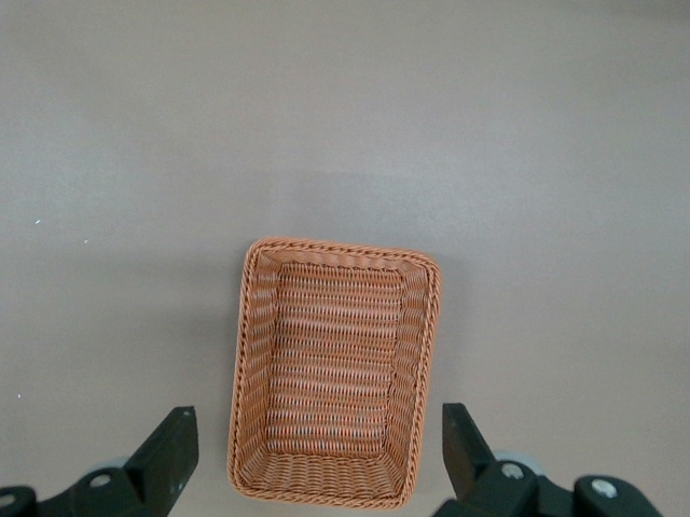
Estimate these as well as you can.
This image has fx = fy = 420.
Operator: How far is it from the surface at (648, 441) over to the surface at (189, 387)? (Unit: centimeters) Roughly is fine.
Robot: Straight line: 65 cm.
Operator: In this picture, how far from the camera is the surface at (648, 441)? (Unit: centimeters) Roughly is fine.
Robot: Depth: 59 cm.
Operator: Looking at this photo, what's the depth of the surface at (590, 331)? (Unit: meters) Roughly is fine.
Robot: 0.57 m from the camera.
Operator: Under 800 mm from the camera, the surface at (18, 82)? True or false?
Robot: True
